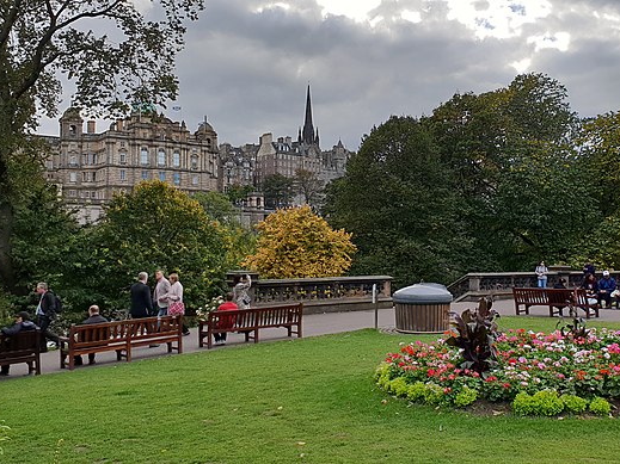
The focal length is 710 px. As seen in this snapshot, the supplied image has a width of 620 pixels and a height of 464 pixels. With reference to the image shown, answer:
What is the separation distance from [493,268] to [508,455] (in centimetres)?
3271

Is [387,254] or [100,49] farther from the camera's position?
[387,254]

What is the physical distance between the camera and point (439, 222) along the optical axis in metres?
36.5

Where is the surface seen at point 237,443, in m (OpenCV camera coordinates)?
(-0.71, 2.07, 6.99)

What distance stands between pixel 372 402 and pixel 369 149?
103 feet

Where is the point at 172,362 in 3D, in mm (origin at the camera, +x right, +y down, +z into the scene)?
(-2463, 2350, 13001)

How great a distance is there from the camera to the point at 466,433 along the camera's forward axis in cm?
703

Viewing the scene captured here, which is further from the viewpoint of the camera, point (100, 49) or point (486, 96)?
point (486, 96)

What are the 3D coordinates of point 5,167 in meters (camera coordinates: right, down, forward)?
(-8.83, -1.88, 21.41)

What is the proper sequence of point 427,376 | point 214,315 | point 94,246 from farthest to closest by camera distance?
point 94,246, point 214,315, point 427,376

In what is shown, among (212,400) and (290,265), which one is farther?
(290,265)

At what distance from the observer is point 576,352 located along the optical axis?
9402 mm

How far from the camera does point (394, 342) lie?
46.8ft

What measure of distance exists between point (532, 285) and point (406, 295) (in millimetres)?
14122

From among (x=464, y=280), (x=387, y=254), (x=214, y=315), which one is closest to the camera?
(x=214, y=315)

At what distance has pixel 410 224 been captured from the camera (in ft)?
123

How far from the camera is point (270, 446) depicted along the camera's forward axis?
6799 mm

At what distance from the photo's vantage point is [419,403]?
27.5 feet

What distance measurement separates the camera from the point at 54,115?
23.9m

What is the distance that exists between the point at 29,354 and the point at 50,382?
1.27 metres

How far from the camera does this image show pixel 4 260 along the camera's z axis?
2208 cm

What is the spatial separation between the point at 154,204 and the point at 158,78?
4.12 meters

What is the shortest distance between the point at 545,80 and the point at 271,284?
30.7 m
